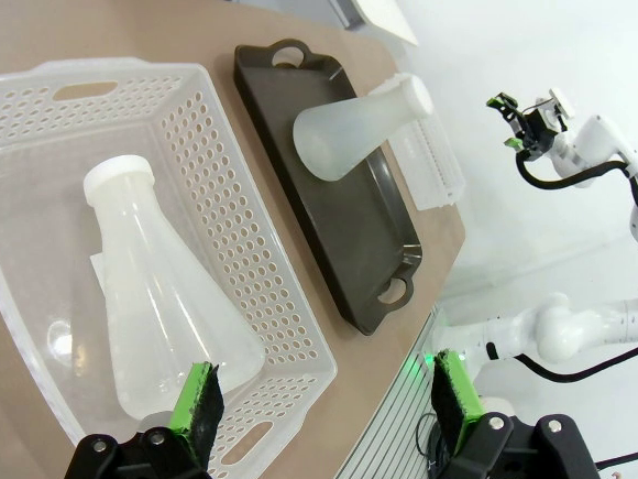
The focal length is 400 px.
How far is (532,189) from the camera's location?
1573 millimetres

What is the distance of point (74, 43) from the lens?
0.913 feet

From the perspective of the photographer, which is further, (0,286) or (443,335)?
(443,335)

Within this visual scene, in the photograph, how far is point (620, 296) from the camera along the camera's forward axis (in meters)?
1.467

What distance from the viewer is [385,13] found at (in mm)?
1217

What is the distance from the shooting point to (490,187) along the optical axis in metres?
1.665

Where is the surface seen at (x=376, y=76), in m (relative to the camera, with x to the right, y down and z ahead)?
(0.135, -0.380, 0.871)

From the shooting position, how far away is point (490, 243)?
173.6 cm

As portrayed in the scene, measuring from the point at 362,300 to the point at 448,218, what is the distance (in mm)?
545

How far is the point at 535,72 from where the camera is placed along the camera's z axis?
1.416 m

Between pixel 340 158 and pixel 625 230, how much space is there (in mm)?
1617

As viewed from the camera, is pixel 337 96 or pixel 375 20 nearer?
pixel 337 96

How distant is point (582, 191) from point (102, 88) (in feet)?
5.849

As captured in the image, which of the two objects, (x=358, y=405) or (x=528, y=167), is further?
(x=528, y=167)

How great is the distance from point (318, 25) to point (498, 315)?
5.268ft

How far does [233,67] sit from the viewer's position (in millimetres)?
436

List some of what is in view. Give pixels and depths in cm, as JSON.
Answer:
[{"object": "basket", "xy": [15, 119], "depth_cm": 19.6}]

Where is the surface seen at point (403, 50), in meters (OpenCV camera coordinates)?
(0.385, -0.863, 1.651)
